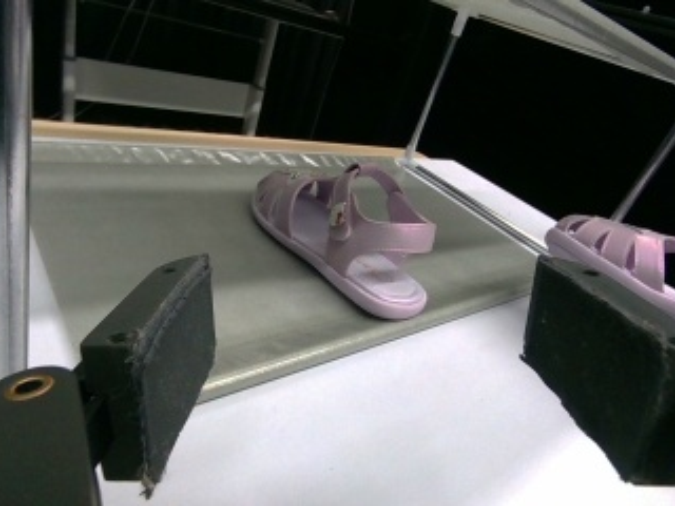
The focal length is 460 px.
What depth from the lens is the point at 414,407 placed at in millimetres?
242

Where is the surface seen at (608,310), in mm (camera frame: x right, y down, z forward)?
(48, 10, 81)

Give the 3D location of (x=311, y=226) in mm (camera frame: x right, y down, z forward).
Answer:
(-19, -19, 333)

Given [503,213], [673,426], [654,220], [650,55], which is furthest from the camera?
[654,220]

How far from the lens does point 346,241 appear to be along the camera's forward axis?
285 mm

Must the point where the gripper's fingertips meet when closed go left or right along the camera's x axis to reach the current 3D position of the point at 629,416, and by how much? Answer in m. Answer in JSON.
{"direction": "right", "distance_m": 0.040}

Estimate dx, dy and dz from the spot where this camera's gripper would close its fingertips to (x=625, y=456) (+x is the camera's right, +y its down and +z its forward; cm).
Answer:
(4.0, 2.6, -3.8)

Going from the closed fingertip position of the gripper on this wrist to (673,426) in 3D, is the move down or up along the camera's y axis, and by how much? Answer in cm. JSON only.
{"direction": "down", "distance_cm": 1.9}

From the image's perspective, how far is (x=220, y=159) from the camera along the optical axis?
0.430m

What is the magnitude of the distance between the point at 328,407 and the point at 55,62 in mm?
1768

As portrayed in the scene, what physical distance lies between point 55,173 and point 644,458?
0.367 metres

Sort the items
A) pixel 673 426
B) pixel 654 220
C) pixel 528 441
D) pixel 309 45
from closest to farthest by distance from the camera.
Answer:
pixel 673 426, pixel 528 441, pixel 654 220, pixel 309 45

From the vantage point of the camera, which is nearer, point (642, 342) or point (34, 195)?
point (642, 342)

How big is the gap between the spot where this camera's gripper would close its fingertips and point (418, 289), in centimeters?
19.7

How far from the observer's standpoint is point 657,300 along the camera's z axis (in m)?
0.279

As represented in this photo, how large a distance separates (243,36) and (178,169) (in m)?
1.803

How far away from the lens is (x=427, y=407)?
0.802ft

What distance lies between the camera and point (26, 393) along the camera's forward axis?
0.062 metres

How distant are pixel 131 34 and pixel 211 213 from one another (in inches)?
72.42

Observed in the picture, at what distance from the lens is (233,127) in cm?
212.3

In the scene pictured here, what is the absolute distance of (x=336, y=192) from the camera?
29.9 centimetres

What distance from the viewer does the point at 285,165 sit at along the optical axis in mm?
464

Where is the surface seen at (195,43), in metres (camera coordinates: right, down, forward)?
(-0.599, -0.883, 1.909)

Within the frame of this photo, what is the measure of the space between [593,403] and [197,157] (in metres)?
0.396

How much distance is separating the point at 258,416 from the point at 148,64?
2.030 m

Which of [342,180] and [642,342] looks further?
[342,180]

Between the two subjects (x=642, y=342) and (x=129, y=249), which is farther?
(x=129, y=249)
